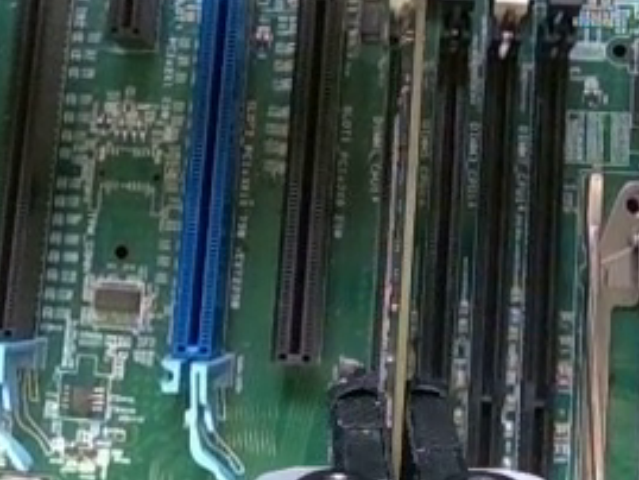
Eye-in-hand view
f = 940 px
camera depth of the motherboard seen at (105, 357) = 20 cm
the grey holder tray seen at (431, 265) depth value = Not found
